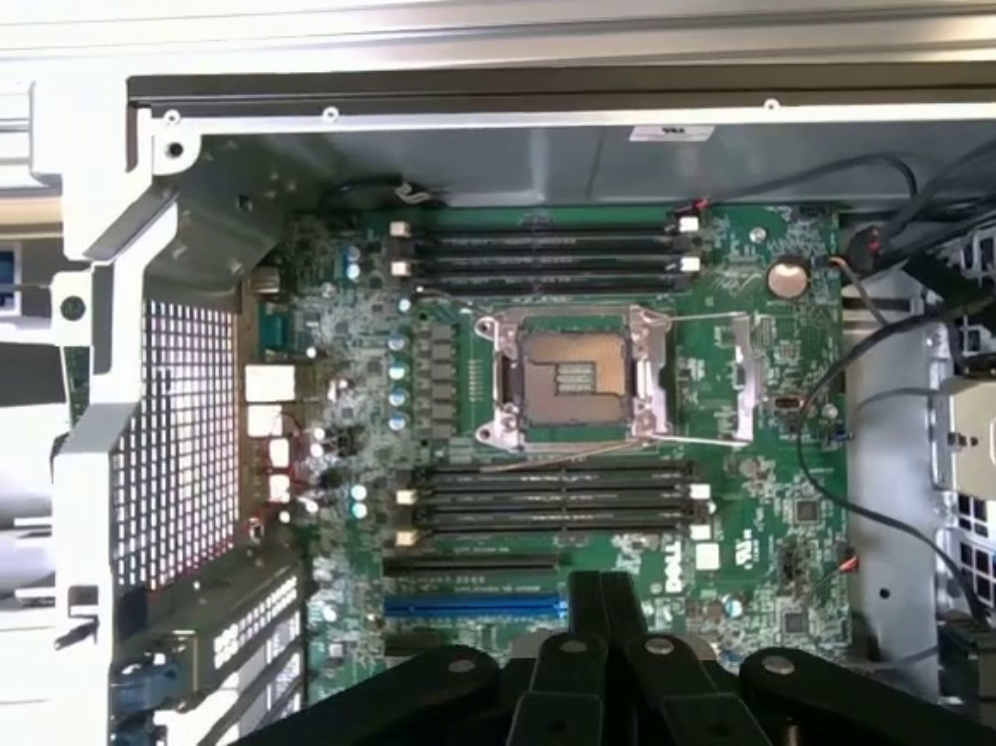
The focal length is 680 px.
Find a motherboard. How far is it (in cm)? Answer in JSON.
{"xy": [545, 393], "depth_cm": 35.7}
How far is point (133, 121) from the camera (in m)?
0.21
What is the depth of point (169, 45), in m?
0.38
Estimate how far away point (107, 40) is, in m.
0.38
